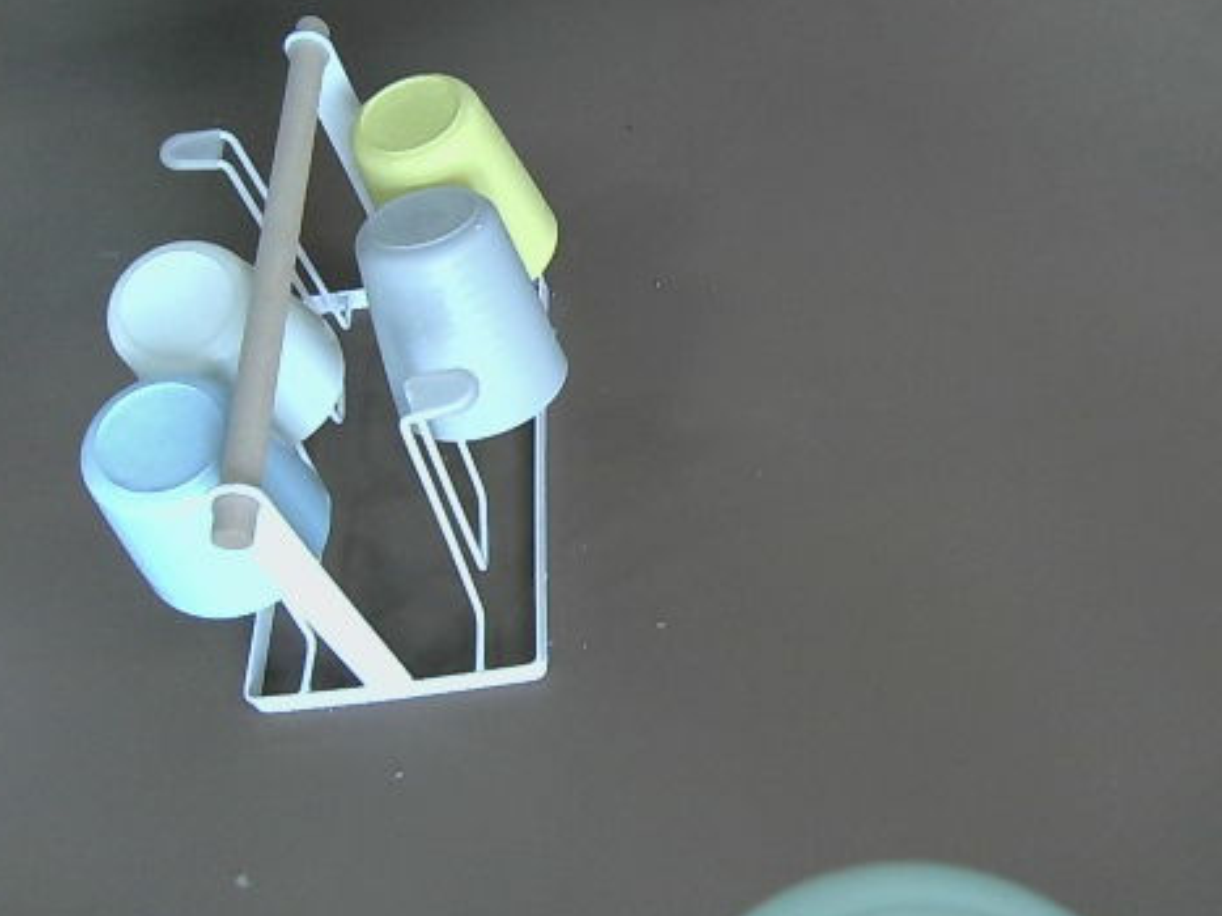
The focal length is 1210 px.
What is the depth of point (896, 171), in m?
0.685
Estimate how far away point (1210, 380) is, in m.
0.593
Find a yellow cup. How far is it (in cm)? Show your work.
Position in the image: (427, 132)
Edge pixels: (363, 115), (549, 205)
Size in pixels = sqrt((549 - 363)^2 + (205 - 115)^2) = 207 px
Real size ≈ 8.9 cm
Depth = focal length * real size / size in pixels = 1210 * 8.9 / 207 = 52.0 cm
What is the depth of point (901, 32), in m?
0.748
